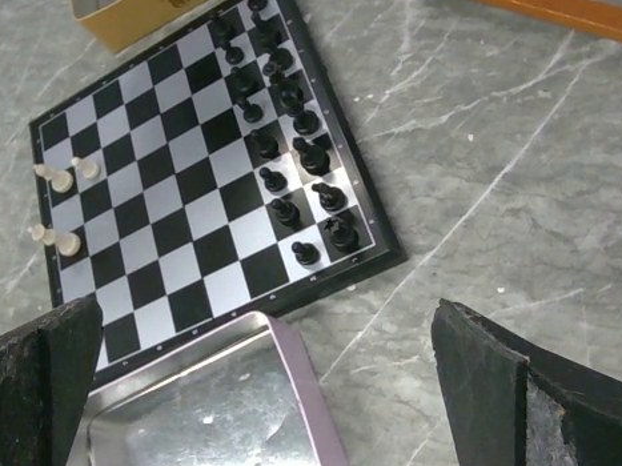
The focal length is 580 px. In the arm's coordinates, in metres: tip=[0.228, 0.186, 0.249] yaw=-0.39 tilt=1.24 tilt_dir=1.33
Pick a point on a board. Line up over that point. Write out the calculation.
Board: pixel (184, 258)
Spot straight below the gripper: (431, 393)
Gap right in the picture ~ -0.175 m
Gap up in the picture ~ 0.104 m
Picture right, in the arm's axes = (cos(yaw), sin(yaw)) = (cos(-0.39), sin(-0.39)) = (0.925, -0.380)
Picture up, in the arm's axes = (-sin(yaw), cos(yaw)) = (0.380, 0.925)
Move = gap right * picture right + gap up * picture up = -0.175 * (0.925, -0.380) + 0.104 * (0.380, 0.925) = (-0.122, 0.163) m
New position = tip + move = (0.228, 0.186) + (-0.122, 0.163) = (0.106, 0.349) m
Length of the move = sqrt((-0.122)**2 + 0.163**2) = 0.204 m
Already lined up (within 0.02 m)? 0.204 >= 0.02, so no
